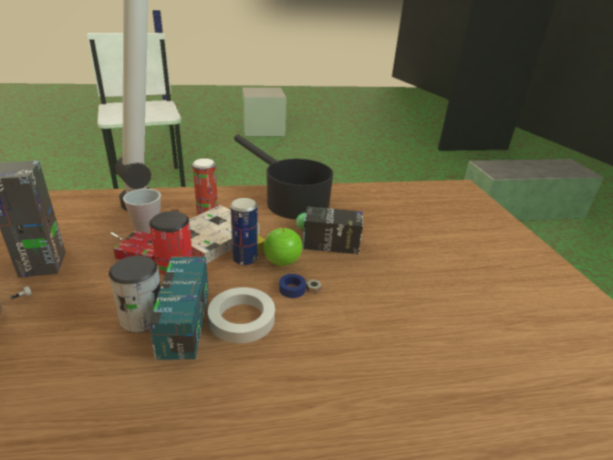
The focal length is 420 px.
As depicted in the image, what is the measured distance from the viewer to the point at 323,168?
3.684ft

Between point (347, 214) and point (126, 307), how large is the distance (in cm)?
48.7

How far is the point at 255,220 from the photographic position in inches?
32.76

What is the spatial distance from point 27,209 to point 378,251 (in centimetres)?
69.2

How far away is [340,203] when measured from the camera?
1135 mm

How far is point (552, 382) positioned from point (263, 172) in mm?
2427

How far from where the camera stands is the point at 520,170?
8.105 ft

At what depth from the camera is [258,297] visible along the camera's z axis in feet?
2.480

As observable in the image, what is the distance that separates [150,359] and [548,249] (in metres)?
0.889

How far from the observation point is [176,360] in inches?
25.73

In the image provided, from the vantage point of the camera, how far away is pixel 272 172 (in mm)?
1112

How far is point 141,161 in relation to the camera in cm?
99.9

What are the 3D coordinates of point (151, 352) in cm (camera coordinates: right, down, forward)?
(-24.5, 19.4, 66.3)

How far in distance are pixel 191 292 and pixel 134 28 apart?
0.576 meters

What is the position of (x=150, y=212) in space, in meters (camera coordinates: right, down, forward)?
(-0.347, -0.039, 0.926)

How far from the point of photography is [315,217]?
2.996ft

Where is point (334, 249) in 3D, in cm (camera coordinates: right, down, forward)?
(6.1, 4.3, 93.1)

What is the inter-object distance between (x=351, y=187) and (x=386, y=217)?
0.604ft
